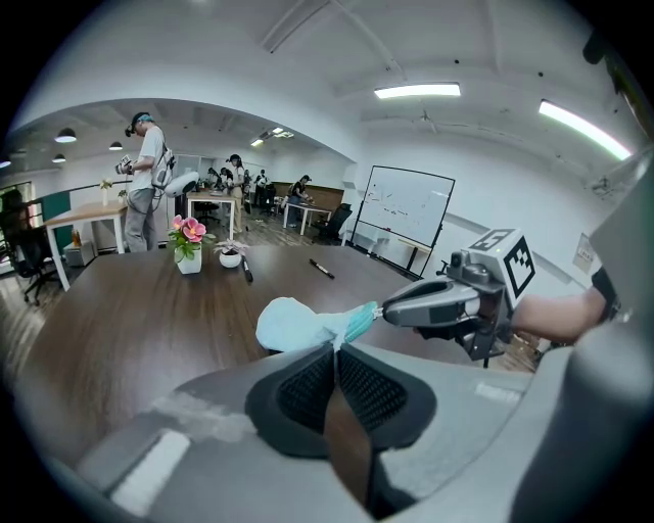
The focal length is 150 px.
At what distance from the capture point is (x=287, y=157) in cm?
481.7

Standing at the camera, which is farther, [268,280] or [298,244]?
[298,244]

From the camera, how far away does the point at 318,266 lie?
1.821ft

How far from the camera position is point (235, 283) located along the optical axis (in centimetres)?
35.2

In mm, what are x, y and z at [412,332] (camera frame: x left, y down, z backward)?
(-202, 167, -349)

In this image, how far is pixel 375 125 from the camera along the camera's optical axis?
105.96 inches

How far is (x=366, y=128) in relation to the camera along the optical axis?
2843 mm

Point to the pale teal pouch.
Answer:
[291,326]

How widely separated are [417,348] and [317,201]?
4.578 m

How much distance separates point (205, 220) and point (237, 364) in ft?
13.902

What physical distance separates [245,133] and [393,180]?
5330 mm

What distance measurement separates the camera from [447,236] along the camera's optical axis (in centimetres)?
237.4

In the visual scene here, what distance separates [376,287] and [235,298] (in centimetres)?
43.7

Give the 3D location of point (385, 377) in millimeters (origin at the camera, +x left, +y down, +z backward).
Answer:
(-25, 51, -60)

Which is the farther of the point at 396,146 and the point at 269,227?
the point at 269,227

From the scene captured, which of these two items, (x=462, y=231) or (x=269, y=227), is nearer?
(x=462, y=231)

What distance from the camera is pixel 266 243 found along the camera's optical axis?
2710 mm

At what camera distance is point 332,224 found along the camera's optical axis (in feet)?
11.475
